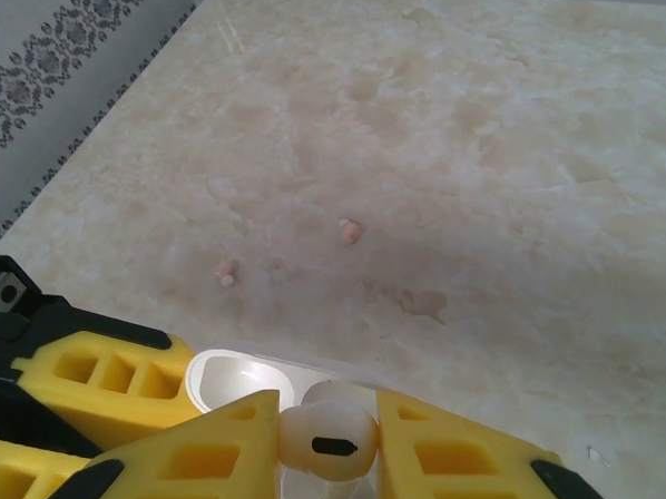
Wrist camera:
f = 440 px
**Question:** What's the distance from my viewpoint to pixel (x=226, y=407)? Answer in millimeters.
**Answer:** about 82 millimeters

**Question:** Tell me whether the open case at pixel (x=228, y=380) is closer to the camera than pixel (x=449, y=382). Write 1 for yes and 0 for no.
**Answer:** 1

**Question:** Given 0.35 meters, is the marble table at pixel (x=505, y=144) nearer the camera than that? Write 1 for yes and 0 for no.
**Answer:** 0

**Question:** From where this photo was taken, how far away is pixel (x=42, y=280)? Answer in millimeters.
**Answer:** about 493 millimeters

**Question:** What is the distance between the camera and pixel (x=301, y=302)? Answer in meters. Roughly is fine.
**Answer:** about 0.41 meters

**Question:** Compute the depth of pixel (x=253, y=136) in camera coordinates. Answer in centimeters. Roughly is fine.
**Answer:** about 53 centimeters

